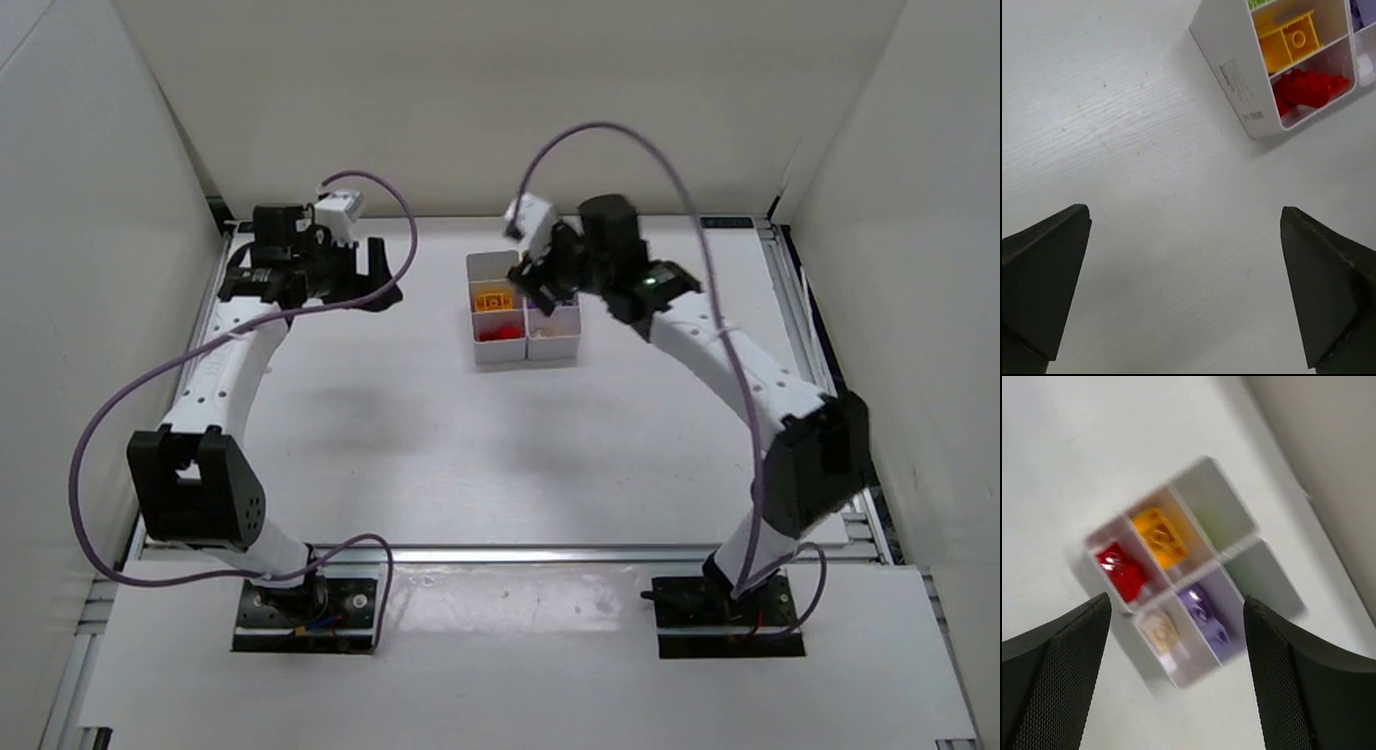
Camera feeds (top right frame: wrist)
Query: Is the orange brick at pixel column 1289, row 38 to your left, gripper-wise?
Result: no
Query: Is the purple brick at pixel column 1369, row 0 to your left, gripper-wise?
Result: no
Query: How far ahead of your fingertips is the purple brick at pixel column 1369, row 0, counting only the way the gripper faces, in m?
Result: 0.279 metres or so.
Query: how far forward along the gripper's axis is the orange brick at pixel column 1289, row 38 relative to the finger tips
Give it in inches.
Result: 7.8 inches.
